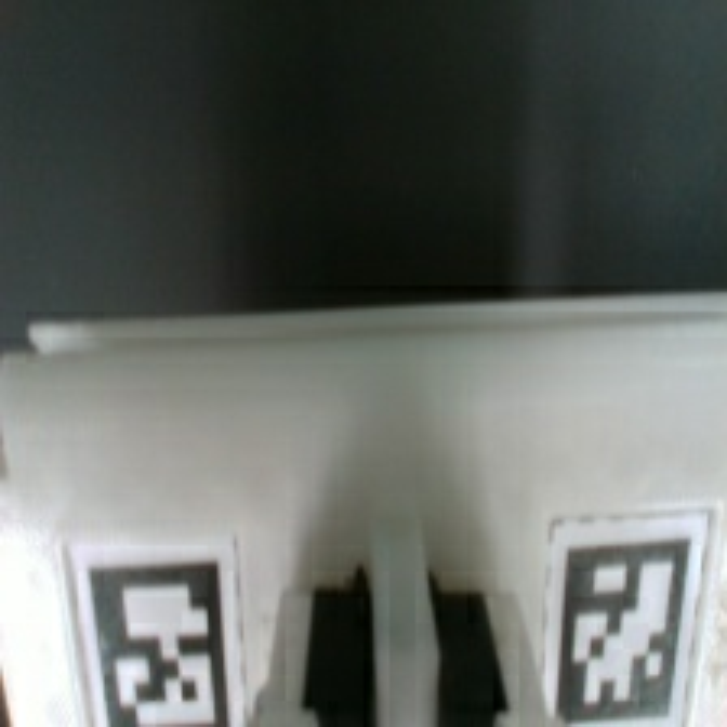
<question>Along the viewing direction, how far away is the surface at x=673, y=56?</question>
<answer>About 0.116 metres</answer>
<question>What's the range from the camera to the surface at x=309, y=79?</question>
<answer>About 0.116 metres</answer>
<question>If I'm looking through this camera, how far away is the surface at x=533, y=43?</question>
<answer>About 0.115 metres</answer>
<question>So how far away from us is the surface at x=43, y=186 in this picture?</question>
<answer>About 0.119 metres</answer>
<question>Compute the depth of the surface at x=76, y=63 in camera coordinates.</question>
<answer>About 0.114 metres</answer>
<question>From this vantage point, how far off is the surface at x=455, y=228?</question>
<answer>About 0.123 metres</answer>
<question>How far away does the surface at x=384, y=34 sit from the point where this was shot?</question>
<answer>About 0.115 metres</answer>
